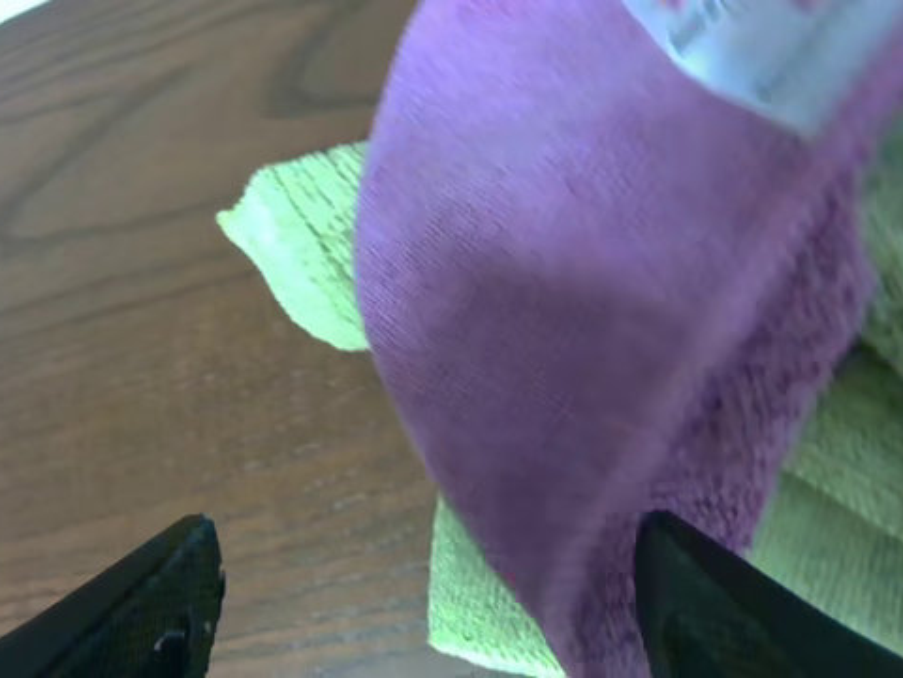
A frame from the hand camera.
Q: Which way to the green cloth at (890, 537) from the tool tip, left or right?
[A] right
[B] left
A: A
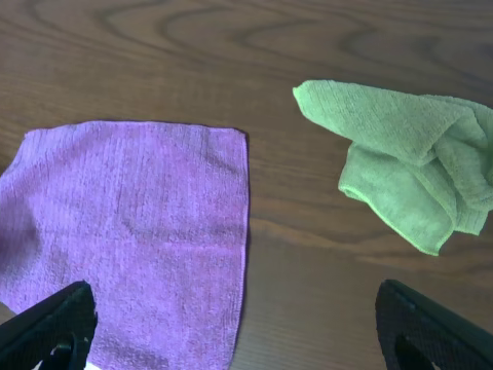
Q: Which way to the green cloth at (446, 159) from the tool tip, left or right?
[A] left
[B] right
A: B
